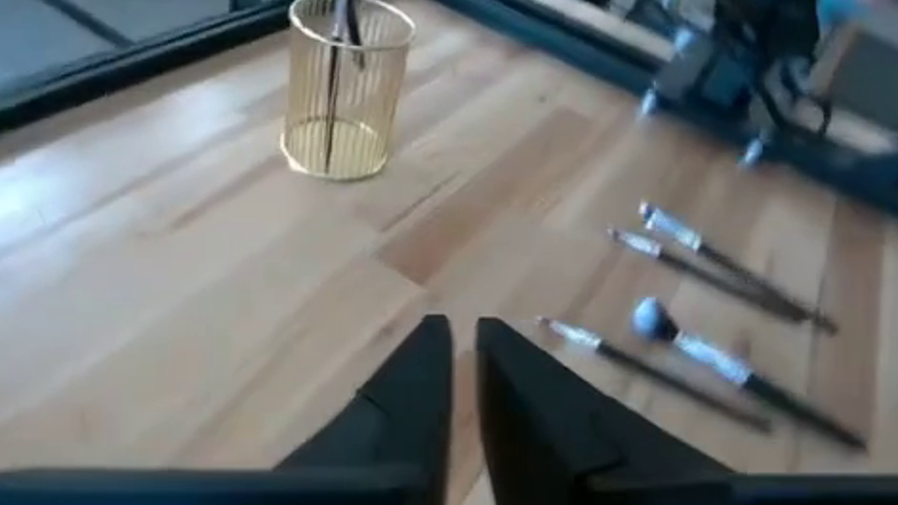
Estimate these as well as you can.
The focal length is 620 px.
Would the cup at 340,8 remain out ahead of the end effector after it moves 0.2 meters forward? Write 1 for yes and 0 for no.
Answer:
1
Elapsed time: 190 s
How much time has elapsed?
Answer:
190 s
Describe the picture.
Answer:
A dark gripper is over a wooden tabletop with several makeup brushes lying on the right and a gold wire holder containing more brushes near the top.
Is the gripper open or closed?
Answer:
Nearly closed, with a small gap
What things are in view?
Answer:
Makeup brushes, gold wire holder, wooden table, gripper
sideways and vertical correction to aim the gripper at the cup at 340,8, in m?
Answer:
left 0.059, up 0.061
